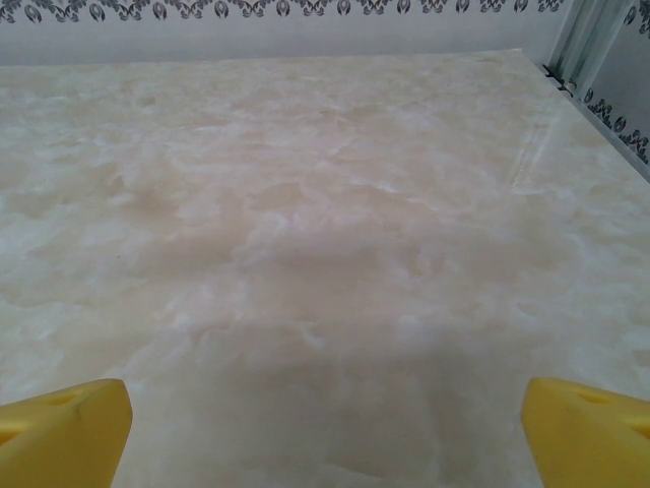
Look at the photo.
Query: hey which is further back, pixel (72, 27) or pixel (336, 322)
Result: Pixel (72, 27)
Query: hey which is further back, pixel (166, 314) or pixel (59, 425)
Result: Pixel (166, 314)
Query: hey which is further back, pixel (510, 373) or pixel (247, 191)
Result: Pixel (247, 191)
Query: What's the as-the-crow-flies distance from pixel (59, 425) to pixel (46, 422)?
Result: About 2 mm
